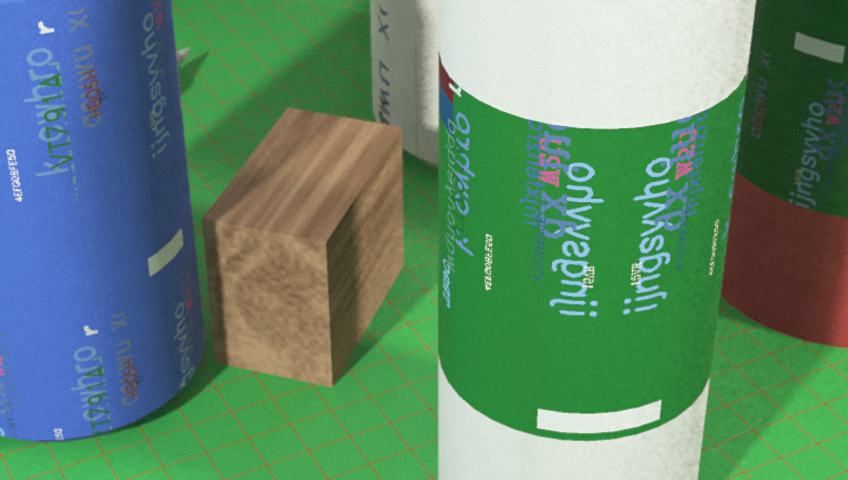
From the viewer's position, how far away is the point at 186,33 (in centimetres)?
57.8

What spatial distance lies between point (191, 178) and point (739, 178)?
6.58 inches

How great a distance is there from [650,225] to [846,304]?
0.13 meters

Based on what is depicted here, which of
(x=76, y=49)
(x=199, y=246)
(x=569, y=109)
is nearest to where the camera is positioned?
(x=569, y=109)

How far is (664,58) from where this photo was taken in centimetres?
29.6

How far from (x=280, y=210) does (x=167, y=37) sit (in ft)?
0.19

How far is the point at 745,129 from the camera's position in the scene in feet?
1.38

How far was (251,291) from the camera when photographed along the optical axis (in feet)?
1.35

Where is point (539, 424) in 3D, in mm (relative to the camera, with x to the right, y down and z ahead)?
(24, 38, 344)

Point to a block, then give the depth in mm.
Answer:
(305, 245), 398 mm

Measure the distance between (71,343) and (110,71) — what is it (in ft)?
0.22

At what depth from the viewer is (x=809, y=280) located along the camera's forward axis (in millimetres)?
426

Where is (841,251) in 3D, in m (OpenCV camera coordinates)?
(0.104, 0.003, 0.418)

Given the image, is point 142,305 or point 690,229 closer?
point 690,229

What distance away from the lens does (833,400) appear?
16.41 inches

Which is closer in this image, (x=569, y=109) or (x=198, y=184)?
(x=569, y=109)

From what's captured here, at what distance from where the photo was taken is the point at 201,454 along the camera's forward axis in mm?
401

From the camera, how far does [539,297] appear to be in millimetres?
326
